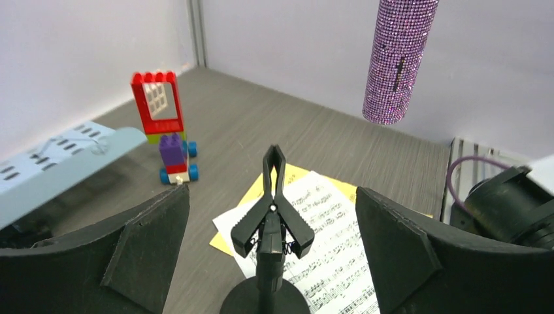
Along the approach axis only, how far from the fingertips to the microphone seen at column 404, row 16? Reply in plain English. -> In the gripper's forward direction, the gap from the tips to the microphone seen at column 404, row 16 measures 11.8 cm.
Tell me the sideways distance I'd have to cover to line up with the white printed score sheet seen at column 329, row 275. Reply in plain English. -> The lateral offset of the white printed score sheet seen at column 329, row 275 from the gripper fingertips is 7.4 cm to the right.
What's the left-right separation from the fingertips to the microphone seen at column 404, row 16? Reply in plain English. -> The arm's lateral step to align the jaws with the microphone seen at column 404, row 16 is 9.1 cm to the right.
How much further along its pointing direction must the tool tip go to reach the level of the white printed score sheet seen at column 329, row 275? Reply in plain English. -> Depth-wise, along the approach, the white printed score sheet seen at column 329, row 275 lies in front of the fingers by 4.2 cm.
